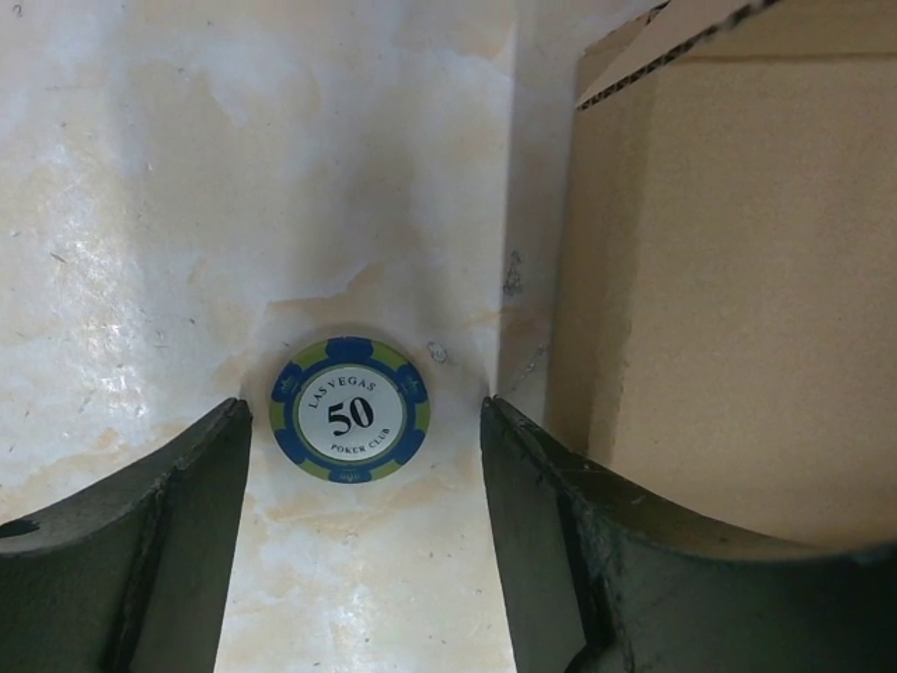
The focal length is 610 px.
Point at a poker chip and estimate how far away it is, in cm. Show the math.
Location: (348, 412)
Endpoints: (271, 410), (429, 410)
Span in pixels = 429 - 271 = 158 px
Actual span ≈ 4.0 cm
Depth = focal length × actual span / span in pixels = 610 × 4.0 / 158 = 15.4 cm
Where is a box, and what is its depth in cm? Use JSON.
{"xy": [749, 375], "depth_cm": 15.0}
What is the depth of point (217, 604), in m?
0.117
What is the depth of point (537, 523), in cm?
10.0
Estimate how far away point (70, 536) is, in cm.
6.8
